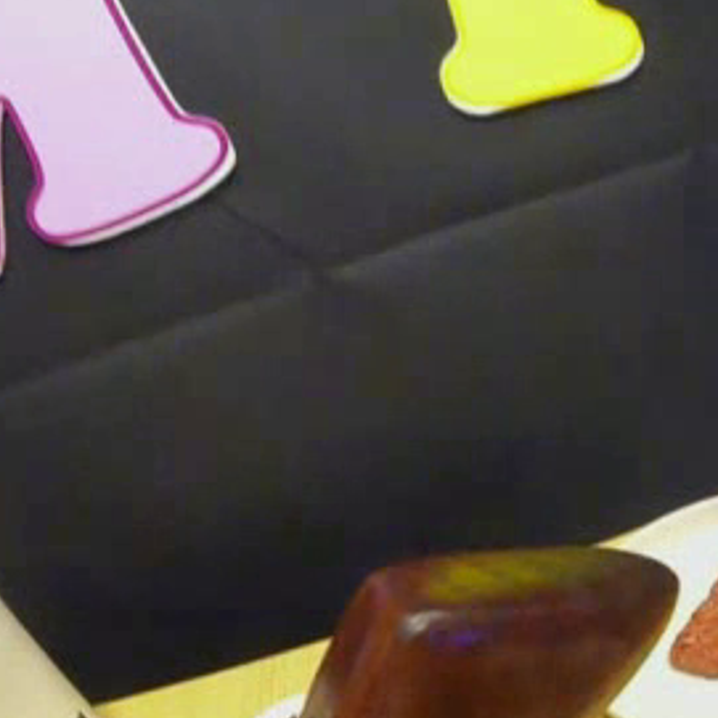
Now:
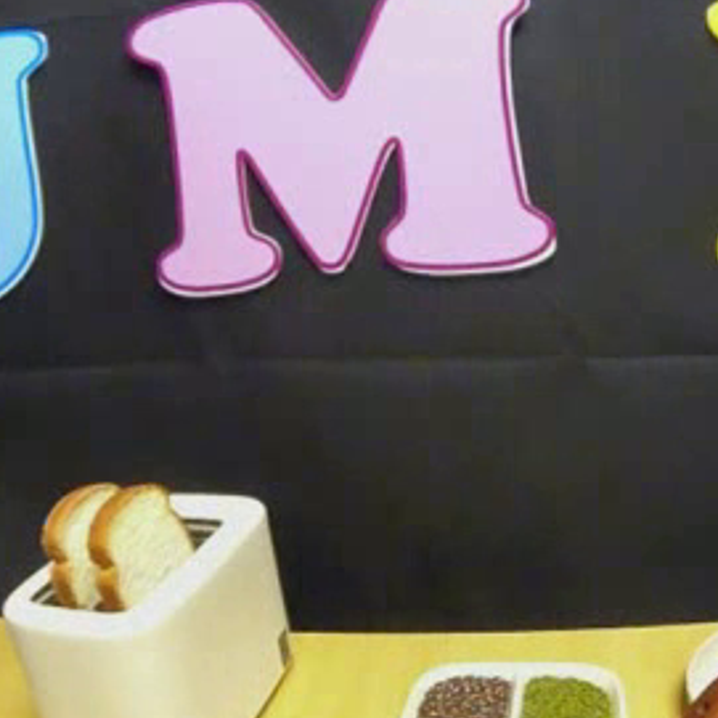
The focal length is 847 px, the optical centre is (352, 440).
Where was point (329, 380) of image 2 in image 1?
[44, 401]
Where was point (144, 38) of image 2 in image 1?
out of view
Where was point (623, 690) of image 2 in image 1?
hidden
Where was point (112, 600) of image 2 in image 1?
out of view
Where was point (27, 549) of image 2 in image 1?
out of view
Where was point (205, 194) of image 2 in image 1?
out of view
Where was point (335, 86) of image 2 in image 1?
out of view
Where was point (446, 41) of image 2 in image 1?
out of view
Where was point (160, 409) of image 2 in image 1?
out of view
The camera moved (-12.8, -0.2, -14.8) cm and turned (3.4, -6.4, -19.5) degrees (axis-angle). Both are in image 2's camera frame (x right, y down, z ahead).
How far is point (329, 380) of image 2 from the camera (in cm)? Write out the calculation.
Same point in image 1: (44, 401)
Lens distortion: too large to triangulate
Depth ≈ 77.2 cm
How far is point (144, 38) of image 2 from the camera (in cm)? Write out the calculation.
Same point in image 1: out of view, so can't triangulate
Depth ≈ 68.3 cm
